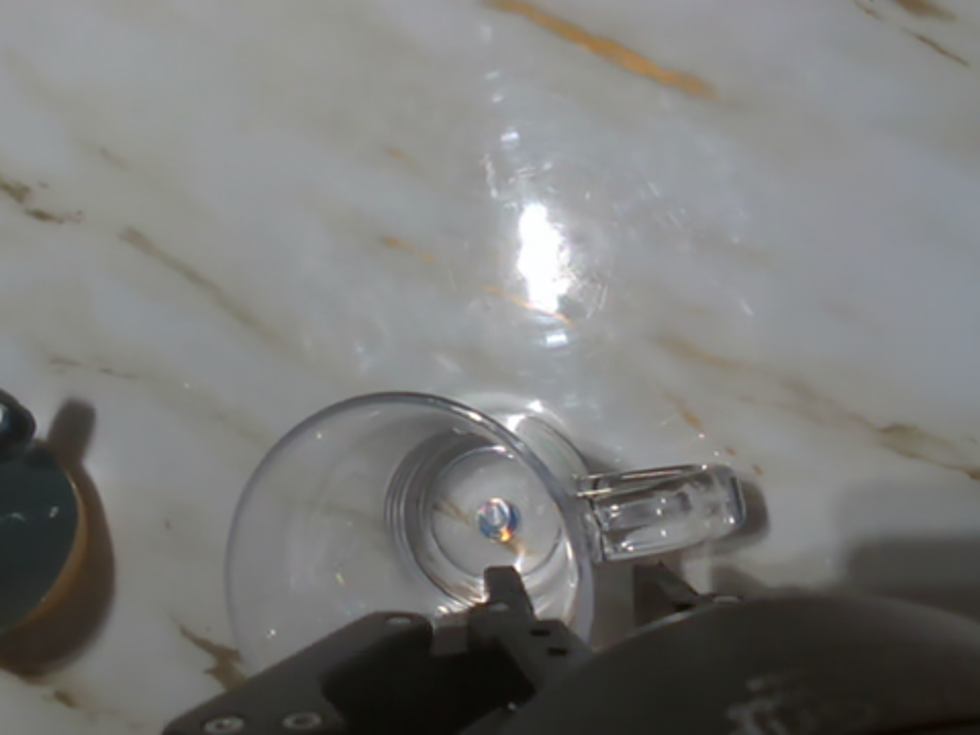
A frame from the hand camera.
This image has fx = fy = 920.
<question>Which vertical edge of the frame is not the closest one to the small handle at column 666, row 509, right or left?</question>
<answer>left</answer>
<question>To keep the small handle at column 666, row 509 in the shot while discarding one half, right or left, which half goes?</question>
<answer>left</answer>
